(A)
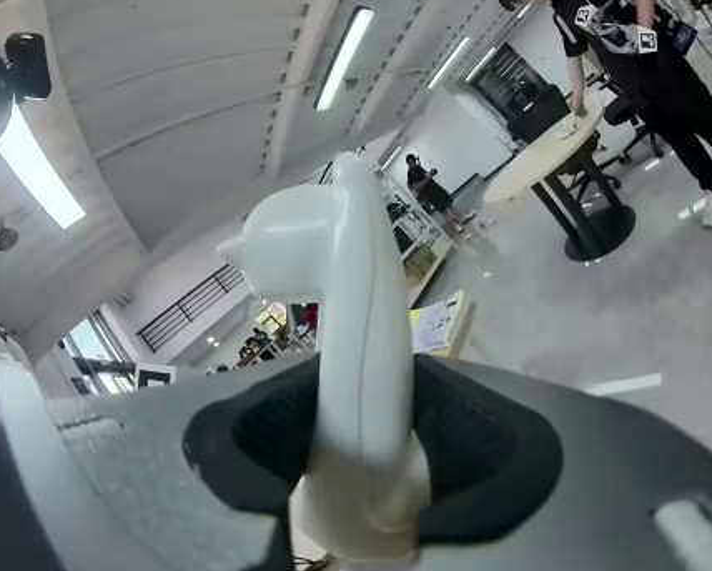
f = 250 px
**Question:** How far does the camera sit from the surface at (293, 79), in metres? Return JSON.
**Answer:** {"result_m": 1.86}

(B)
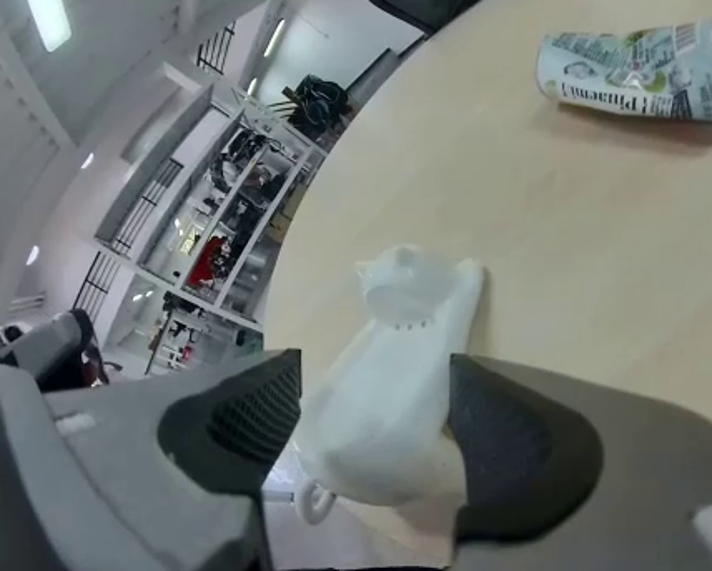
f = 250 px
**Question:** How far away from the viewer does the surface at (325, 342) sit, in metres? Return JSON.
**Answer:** {"result_m": 0.26}

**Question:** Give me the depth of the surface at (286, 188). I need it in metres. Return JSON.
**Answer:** {"result_m": 2.40}

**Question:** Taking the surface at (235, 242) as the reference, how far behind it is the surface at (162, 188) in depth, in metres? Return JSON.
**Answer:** {"result_m": 3.34}

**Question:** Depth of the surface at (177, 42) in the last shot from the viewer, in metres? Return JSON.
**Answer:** {"result_m": 1.74}

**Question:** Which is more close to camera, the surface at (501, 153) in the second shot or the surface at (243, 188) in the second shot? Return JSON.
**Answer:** {"result": "surface at (501, 153) in the second shot"}

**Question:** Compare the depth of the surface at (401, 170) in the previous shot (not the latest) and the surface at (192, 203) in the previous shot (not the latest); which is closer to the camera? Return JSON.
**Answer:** {"result": "surface at (192, 203) in the previous shot (not the latest)"}

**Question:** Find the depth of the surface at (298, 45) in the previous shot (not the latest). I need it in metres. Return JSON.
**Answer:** {"result_m": 1.57}

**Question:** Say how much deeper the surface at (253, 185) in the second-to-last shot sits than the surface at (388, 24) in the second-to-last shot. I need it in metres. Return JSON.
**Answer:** {"result_m": 1.16}

